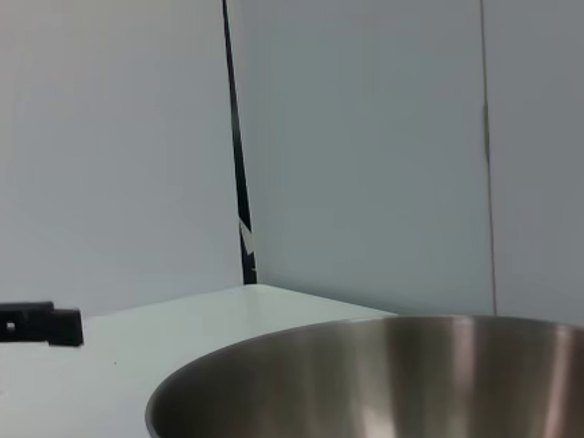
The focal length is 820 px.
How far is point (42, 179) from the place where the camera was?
0.935m

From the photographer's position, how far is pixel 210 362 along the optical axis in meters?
0.435

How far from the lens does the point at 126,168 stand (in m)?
0.991

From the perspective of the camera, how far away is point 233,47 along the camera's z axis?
41.30 inches

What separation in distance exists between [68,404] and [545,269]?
0.418m

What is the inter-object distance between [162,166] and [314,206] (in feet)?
0.662

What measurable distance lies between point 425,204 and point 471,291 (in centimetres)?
9.5

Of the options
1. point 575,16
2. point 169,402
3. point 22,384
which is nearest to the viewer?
point 169,402

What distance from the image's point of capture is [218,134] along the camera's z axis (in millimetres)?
1059

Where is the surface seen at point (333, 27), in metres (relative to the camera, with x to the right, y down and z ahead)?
(0.043, -0.200, 0.873)

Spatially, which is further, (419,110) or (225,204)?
(225,204)

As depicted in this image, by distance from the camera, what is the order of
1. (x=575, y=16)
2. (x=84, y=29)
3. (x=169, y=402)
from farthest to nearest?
(x=84, y=29) > (x=575, y=16) > (x=169, y=402)

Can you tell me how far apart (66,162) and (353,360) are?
0.581 metres

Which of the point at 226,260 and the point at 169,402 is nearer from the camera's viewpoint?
the point at 169,402

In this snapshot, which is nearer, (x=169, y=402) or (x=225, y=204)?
(x=169, y=402)

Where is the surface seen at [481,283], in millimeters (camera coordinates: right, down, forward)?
(174, 59, 762)

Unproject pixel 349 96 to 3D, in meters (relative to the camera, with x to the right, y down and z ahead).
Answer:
(0.060, -0.128, 0.869)

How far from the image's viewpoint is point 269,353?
18.14 inches

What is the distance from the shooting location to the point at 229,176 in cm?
107.4

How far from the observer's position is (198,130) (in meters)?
1.042

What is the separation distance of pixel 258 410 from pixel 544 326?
0.517 feet

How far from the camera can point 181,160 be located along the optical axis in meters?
1.033

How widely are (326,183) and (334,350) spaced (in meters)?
0.475
